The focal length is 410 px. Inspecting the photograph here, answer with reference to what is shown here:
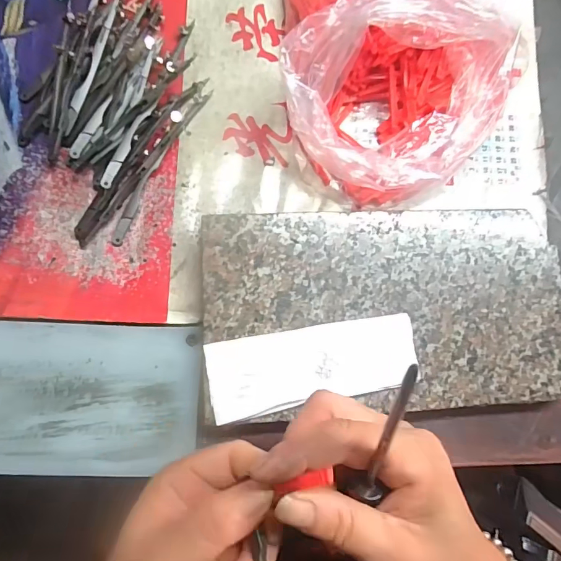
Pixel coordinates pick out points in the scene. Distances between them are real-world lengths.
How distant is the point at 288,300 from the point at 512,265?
0.507 ft

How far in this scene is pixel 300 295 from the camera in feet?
0.865

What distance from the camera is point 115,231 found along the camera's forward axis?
28.4cm

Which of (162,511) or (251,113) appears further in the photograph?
(251,113)

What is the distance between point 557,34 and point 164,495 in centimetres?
44.0

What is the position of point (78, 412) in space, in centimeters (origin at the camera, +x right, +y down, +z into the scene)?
(-12.8, 8.4, 25.6)

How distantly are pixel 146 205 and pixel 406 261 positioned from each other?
0.182 meters

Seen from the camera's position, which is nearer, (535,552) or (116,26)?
(535,552)

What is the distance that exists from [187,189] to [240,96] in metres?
0.083

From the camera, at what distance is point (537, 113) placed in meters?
0.325

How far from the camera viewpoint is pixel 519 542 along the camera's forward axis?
0.235 m

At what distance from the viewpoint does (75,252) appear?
0.280m

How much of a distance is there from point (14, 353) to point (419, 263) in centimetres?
26.8

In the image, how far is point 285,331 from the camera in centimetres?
25.8

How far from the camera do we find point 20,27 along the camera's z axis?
12.07 inches

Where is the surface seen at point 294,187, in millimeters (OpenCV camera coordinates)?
(11, -66, 301)

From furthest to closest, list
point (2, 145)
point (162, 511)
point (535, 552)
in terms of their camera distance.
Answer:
point (2, 145) → point (535, 552) → point (162, 511)

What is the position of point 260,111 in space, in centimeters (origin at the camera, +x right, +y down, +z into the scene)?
(-1.4, -12.4, 31.1)

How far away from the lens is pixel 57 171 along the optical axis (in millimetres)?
290

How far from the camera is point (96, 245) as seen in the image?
0.925ft

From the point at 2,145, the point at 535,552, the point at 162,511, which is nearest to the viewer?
the point at 162,511

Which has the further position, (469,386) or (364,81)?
(364,81)

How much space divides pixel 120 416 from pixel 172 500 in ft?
0.256
